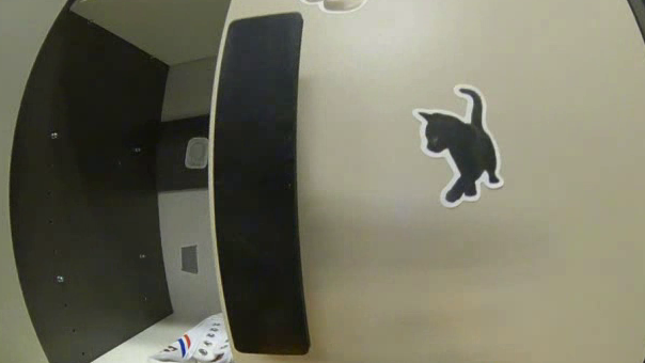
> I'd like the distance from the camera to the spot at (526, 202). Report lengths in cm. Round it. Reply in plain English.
In this image, the depth of the spot at (526, 202) is roughly 13 cm.
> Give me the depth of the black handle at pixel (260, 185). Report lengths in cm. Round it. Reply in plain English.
The distance between the lens and the black handle at pixel (260, 185) is 12 cm.
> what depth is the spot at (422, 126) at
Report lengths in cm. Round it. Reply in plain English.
The estimated depth of the spot at (422, 126) from the camera is 14 cm.
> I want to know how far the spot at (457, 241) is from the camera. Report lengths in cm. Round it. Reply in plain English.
From the viewpoint of this photo, the spot at (457, 241) is 14 cm away.
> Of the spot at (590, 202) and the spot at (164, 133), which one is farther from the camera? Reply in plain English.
Comparing the spot at (164, 133) with the spot at (590, 202), the object at greater depth is the spot at (164, 133).
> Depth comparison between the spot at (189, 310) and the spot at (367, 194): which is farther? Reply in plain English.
Comparing how far the spot at (189, 310) and the spot at (367, 194) are from the camera, the farther is the spot at (189, 310).
